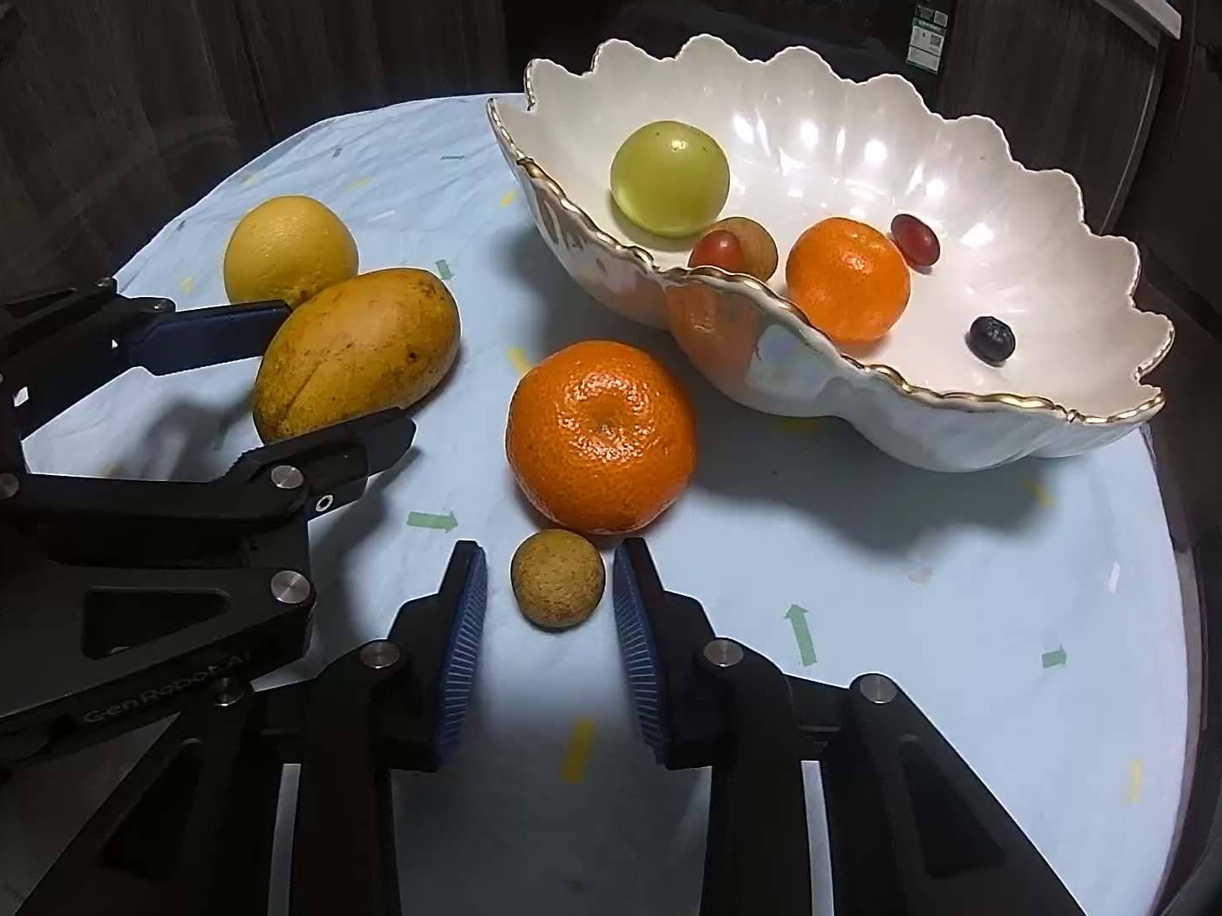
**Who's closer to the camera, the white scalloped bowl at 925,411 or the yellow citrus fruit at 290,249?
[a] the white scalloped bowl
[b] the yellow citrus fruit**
[a] the white scalloped bowl

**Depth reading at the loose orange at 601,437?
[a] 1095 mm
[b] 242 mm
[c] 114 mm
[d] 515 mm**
[c] 114 mm

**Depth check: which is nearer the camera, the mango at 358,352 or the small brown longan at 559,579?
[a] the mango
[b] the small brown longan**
[b] the small brown longan

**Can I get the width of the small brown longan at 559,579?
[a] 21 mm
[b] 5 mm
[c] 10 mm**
[a] 21 mm

